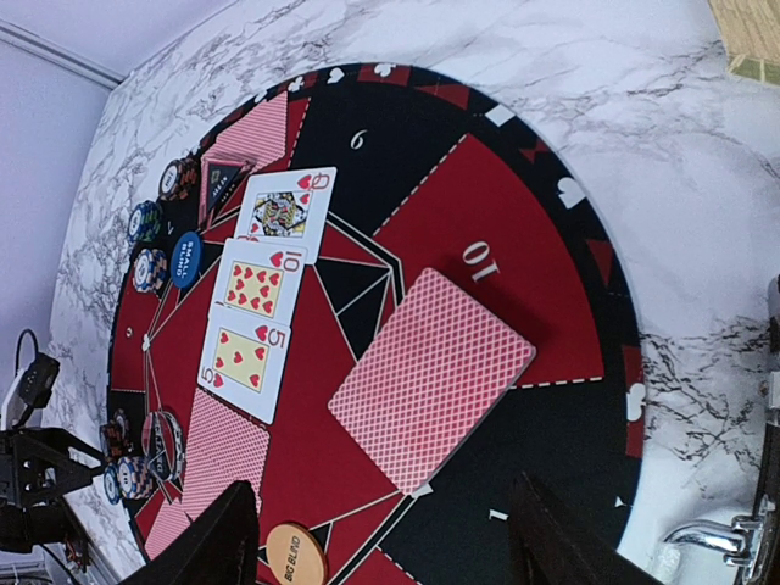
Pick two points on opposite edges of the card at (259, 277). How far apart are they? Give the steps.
True size ~ 4.9 cm
Edges: (251, 314), (267, 242)
Size in the image = sqrt((267 - 251)**2 + (314 - 242)**2) = 74 px
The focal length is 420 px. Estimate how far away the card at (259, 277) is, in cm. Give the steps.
Depth = focal length * true size / size in the image = 420 * 4.9 / 74 = 27.8 cm
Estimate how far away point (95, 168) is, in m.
0.569
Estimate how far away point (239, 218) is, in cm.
29.9
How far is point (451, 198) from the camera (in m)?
0.208
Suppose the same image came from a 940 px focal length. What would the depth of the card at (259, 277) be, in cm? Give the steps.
Depth = focal length * true size / size in the image = 940 * 4.9 / 74 = 62.2 cm
